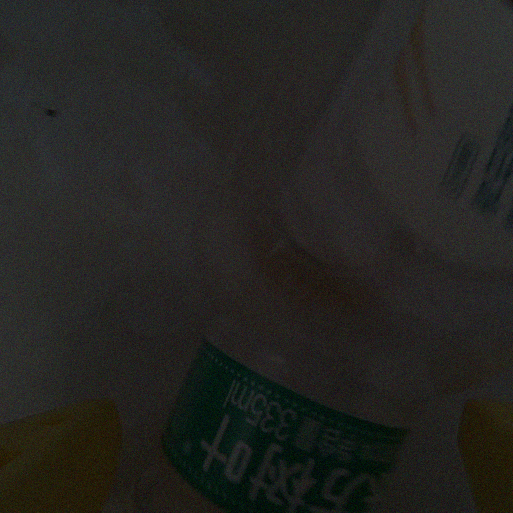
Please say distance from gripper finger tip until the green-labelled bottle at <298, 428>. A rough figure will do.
2 centimetres.
